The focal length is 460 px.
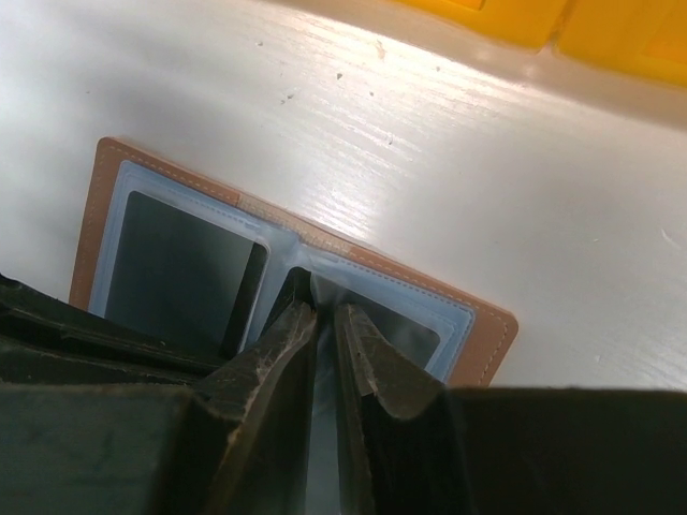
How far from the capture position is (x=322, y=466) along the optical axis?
0.558 feet

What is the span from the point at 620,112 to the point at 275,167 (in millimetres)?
102

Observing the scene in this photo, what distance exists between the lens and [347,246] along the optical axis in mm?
153

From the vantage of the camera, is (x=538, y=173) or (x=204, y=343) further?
(x=204, y=343)

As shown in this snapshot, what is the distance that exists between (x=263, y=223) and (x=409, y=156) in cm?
5.4

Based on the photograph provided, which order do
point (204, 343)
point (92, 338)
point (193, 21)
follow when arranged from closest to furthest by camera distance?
point (92, 338), point (193, 21), point (204, 343)

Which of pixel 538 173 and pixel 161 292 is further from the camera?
pixel 161 292

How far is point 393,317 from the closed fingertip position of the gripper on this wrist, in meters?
0.022

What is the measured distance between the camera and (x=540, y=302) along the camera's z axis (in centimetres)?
14.2

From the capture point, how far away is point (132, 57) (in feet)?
0.522

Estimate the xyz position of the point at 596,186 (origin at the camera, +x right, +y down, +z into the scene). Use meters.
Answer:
(0.071, -0.020, 0.131)

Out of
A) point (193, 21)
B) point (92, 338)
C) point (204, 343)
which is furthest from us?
point (204, 343)

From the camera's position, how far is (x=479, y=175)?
5.44 inches

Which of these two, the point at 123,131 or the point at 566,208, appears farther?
the point at 123,131

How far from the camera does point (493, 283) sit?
144 mm

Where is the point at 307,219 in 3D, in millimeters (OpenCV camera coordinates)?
(-12, -13, 156)

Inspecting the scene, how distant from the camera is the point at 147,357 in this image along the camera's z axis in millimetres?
136

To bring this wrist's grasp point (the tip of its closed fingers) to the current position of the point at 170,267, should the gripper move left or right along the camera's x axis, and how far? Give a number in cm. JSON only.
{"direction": "left", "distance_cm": 5.8}

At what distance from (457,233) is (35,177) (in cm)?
16.6

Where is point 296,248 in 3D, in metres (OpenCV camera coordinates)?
(-0.016, -0.003, 0.156)

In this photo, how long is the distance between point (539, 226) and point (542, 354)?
4.0cm

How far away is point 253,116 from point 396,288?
0.074 meters

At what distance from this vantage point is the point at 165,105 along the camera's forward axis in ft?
0.525

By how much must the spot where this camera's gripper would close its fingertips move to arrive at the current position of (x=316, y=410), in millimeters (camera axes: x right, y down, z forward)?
(-4, 36, 14)

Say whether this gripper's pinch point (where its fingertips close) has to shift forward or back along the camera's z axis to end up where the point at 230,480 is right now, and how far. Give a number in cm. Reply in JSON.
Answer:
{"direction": "back", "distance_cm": 10.0}

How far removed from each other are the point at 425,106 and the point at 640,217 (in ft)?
0.222

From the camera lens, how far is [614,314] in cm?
13.7
